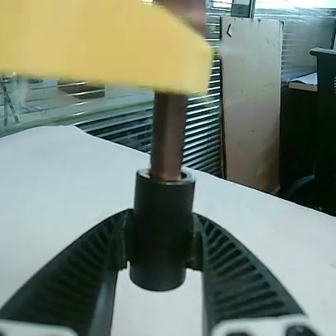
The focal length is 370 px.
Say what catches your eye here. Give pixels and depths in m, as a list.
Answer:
- black sleeve (160,230): 0.124 m

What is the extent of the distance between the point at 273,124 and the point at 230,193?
1.292m

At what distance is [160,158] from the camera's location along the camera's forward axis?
0.408 feet

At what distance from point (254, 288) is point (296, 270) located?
0.954 feet

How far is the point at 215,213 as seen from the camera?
17.82 inches

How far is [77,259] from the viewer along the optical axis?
10.3cm

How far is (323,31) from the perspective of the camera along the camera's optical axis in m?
2.262

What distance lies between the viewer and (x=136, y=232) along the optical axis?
0.420ft

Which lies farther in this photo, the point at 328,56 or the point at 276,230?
the point at 328,56

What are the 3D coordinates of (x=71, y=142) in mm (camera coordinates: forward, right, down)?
(672, -174, -46)

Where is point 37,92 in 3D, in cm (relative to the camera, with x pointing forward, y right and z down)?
(80.5, -27.9, -16.2)

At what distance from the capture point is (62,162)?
58.8 cm

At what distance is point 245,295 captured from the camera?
0.090 meters

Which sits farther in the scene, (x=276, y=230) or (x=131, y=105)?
(x=131, y=105)

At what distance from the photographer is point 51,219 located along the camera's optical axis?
1.411 feet

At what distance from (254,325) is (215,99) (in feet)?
4.094

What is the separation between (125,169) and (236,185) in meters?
0.168

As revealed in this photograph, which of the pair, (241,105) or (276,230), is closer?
(276,230)
